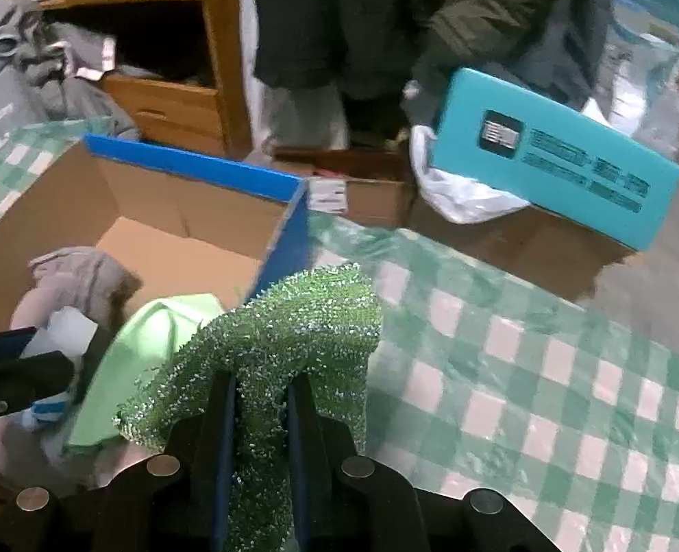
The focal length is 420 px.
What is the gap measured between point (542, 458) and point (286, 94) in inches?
27.09

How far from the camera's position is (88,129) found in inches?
21.36

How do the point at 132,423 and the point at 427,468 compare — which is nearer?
the point at 132,423

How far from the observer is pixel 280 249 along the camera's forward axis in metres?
0.257

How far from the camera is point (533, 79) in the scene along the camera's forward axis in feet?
1.506

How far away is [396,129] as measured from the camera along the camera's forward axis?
88.0 cm

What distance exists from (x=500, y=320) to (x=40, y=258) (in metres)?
0.390

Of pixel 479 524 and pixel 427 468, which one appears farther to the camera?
pixel 427 468

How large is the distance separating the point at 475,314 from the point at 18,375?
32.7 centimetres

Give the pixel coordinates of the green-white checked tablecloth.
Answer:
(551, 385)

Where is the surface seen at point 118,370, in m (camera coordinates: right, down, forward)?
(-0.141, 0.062, 0.242)

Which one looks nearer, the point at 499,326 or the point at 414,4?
the point at 499,326

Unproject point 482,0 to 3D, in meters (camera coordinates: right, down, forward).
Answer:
(0.177, -0.306, 0.387)

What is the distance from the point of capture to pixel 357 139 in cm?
86.5

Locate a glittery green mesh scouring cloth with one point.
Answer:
(292,331)

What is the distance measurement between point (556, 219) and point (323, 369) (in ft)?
1.674

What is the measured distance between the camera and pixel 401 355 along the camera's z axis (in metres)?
0.322

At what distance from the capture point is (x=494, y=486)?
0.282m

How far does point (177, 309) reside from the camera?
279 mm
